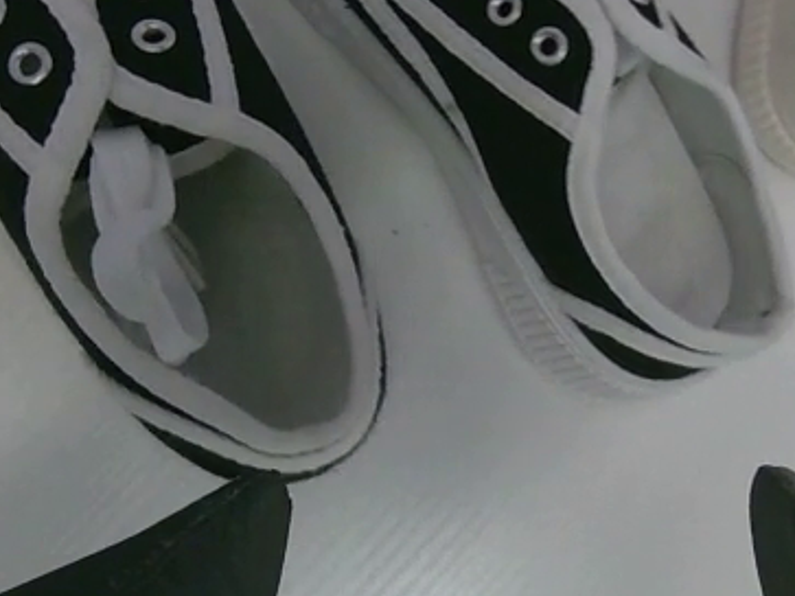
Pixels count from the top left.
gripper axis vs the black sneaker located at <53, 7>: inside 5.1 cm? Write 1 for yes and 0 for no. 0
